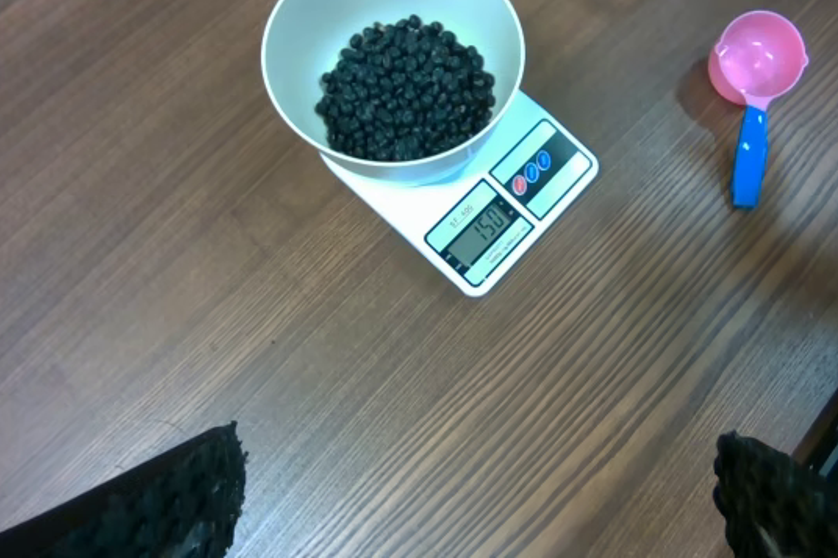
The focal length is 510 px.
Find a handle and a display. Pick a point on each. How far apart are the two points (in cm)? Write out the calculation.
Handle: at (751, 149), depth: about 41.3 cm
Display: at (483, 230), depth: about 38.4 cm
Offset across the image: about 22.9 cm
Depth offset = 41.3 - 38.4 = 2.9 cm
Straight-line distance = sqrt(offset across the image^2 + depth offset^2) = sqrt(22.9^2 + 2.9^2) = 23.1 cm
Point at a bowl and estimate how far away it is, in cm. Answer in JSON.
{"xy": [313, 24], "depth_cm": 35.0}
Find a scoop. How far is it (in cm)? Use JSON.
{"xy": [759, 60], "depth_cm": 43.4}
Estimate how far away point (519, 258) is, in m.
0.400
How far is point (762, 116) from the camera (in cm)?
41.5
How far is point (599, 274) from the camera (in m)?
0.401
